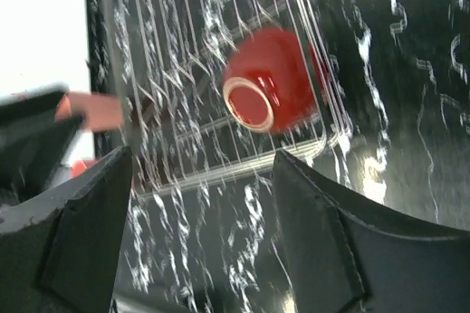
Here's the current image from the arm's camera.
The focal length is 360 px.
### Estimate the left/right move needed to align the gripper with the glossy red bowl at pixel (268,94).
Maybe 6.5 cm to the right.

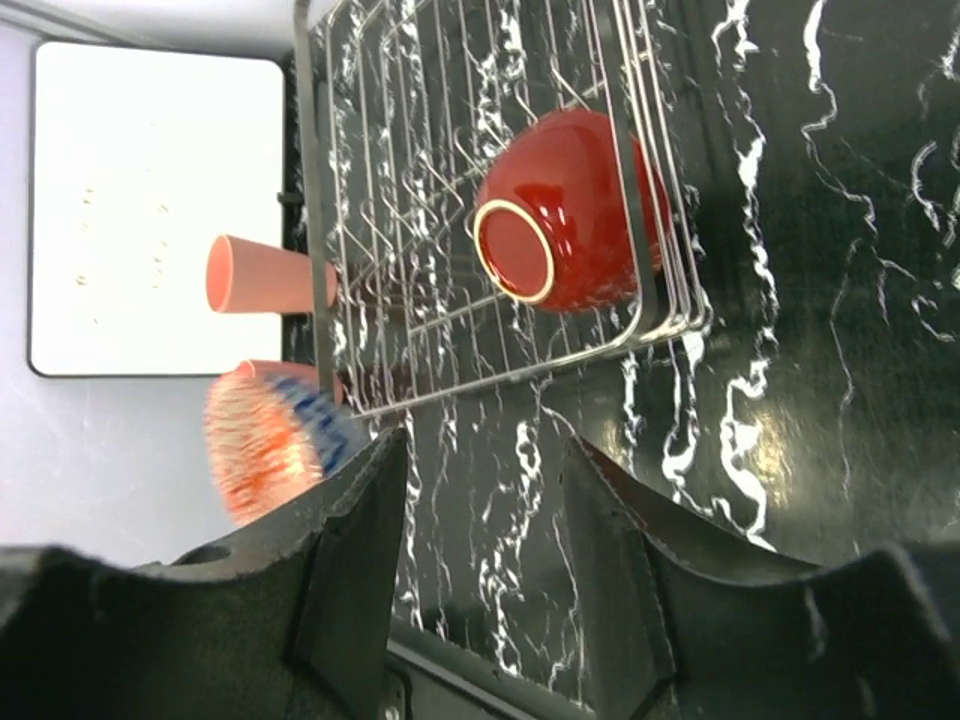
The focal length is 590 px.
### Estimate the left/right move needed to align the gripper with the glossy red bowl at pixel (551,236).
Maybe 3.5 cm to the right.

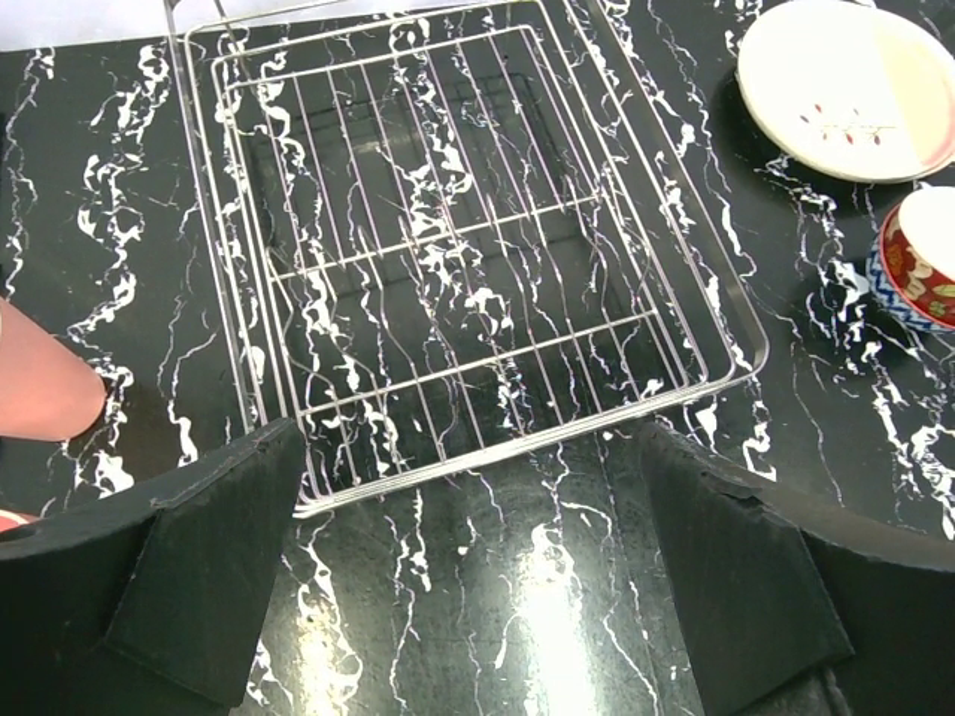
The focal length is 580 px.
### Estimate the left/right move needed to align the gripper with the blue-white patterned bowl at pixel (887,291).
Maybe 31.4 cm to the right.

